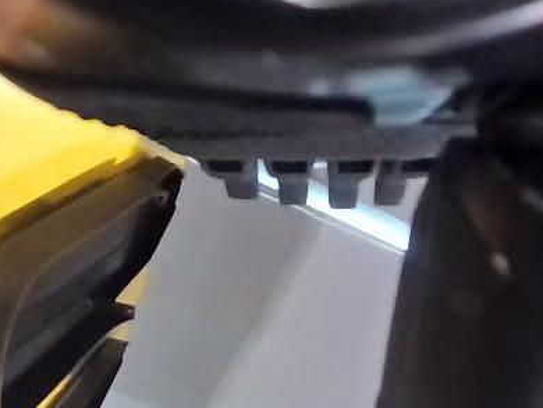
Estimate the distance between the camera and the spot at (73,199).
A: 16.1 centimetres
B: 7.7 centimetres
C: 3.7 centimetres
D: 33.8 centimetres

D

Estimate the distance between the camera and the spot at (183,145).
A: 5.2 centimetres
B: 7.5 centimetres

B

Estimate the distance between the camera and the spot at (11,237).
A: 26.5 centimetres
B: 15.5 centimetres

A

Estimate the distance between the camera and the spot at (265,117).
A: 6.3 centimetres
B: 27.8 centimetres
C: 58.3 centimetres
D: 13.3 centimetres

A

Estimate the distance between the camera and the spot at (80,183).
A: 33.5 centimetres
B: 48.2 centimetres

A

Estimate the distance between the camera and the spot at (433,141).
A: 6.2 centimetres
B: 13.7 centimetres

A

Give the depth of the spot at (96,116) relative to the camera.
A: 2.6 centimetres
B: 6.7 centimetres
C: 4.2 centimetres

B

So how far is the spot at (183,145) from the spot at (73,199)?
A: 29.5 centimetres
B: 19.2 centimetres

A

